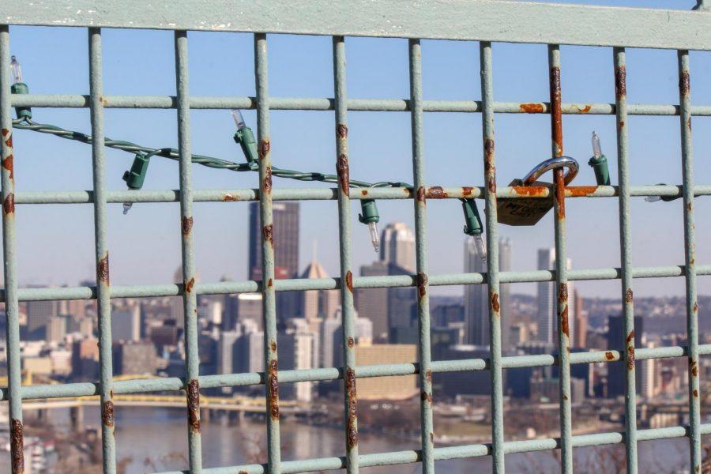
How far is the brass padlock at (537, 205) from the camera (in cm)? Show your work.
Edges: (569, 156), (502, 224)
Actual size ~ 6.3 cm
Size in pixels = sqrt((569 - 502)**2 + (224 - 156)**2) = 95 px
Focal length ~ 2380 px
Distance = focal length * actual size / size in pixels = 2380 * 6.3 / 95 = 157.8 cm
